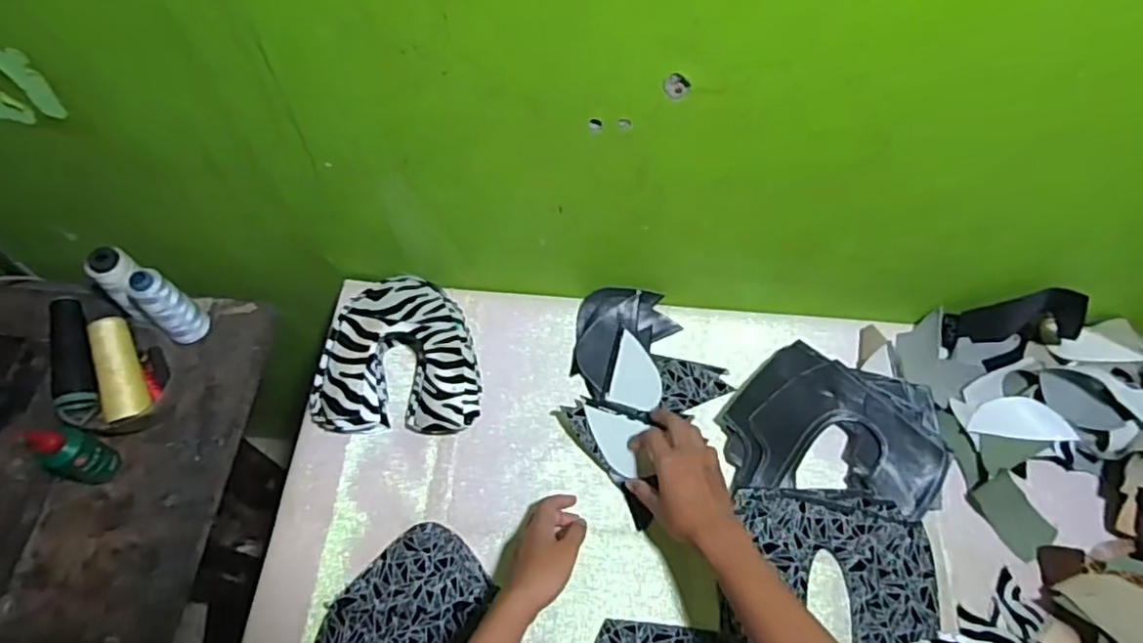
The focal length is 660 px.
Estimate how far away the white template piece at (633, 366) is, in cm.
74.3
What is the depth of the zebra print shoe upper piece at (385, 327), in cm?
73.3
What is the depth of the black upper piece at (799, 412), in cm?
70.1
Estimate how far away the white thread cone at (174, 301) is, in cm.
73.2
